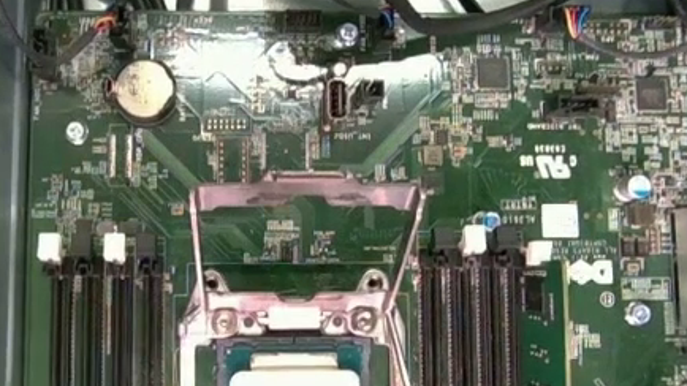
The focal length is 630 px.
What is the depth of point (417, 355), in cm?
21.2
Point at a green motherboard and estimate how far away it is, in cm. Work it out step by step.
Position in the image: (451, 211)
Opposite edges: (26, 284), (678, 301)
Size in pixels = √((678 - 26)² + (301 - 284)²) = 652 px
Real size ≈ 22.6 cm
Depth = focal length × real size / size in pixels = 630 × 22.6 / 652 = 21.8 cm
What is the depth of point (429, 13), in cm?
23.6
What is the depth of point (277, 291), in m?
0.21
